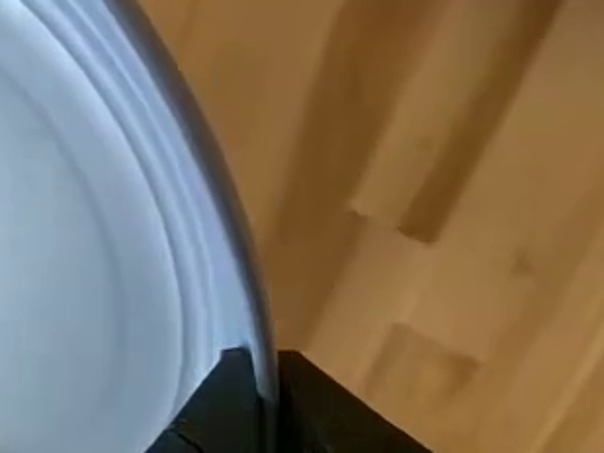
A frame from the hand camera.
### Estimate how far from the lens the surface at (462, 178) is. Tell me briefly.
The surface at (462, 178) is at a depth of 306 millimeters.

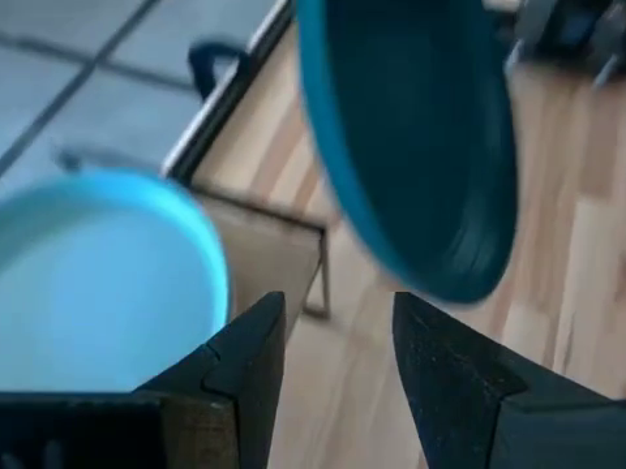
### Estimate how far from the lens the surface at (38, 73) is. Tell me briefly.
The surface at (38, 73) is at a depth of 1940 millimeters.

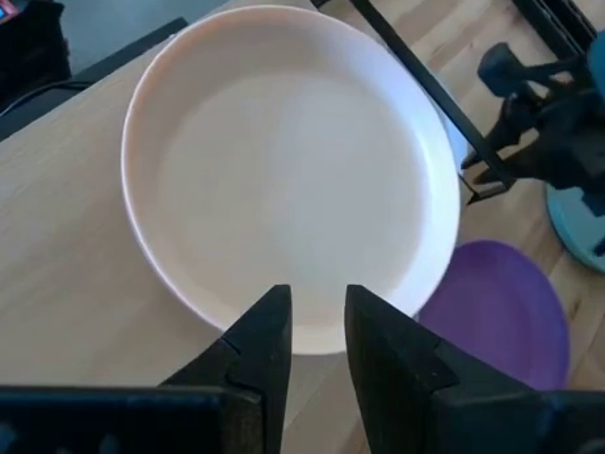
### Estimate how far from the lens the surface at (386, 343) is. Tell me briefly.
The surface at (386, 343) is at a depth of 75 millimeters.

